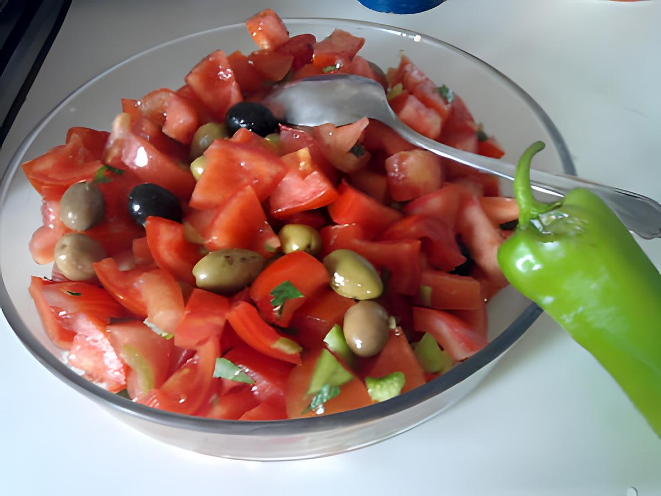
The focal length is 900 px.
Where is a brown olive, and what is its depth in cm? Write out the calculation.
Pixel: (366, 328)
Edge pixels: (366, 356), (367, 301)
Span in pixels = sqrt((367 - 366)^2 + (356 - 301)^2) = 55 px
True span ≈ 1.9 cm
Depth = focal length * true span / span in pixels = 900 * 1.9 / 55 = 31.1 cm
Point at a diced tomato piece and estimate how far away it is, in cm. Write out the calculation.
Pixel: (236, 173)
Edge pixels: (195, 186), (281, 159)
Span in pixels = sqrt((281 - 195)^2 + (186 - 159)^2) = 90 px
True span ≈ 3.4 cm
Depth = focal length * true span / span in pixels = 900 * 3.4 / 90 = 34.0 cm
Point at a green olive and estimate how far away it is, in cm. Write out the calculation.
Pixel: (227, 270)
Edge pixels: (195, 277), (263, 262)
Span in pixels = sqrt((263 - 195)^2 + (277 - 262)^2) = 70 px
True span ≈ 2.5 cm
Depth = focal length * true span / span in pixels = 900 * 2.5 / 70 = 32.1 cm
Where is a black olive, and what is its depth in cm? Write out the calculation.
Pixel: (152, 203)
Edge pixels: (128, 199), (180, 208)
Span in pixels = sqrt((180 - 128)^2 + (208 - 199)^2) = 53 px
True span ≈ 2.0 cm
Depth = focal length * true span / span in pixels = 900 * 2.0 / 53 = 34.0 cm
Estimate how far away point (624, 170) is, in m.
0.398
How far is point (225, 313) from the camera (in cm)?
31.3
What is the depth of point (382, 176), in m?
0.366
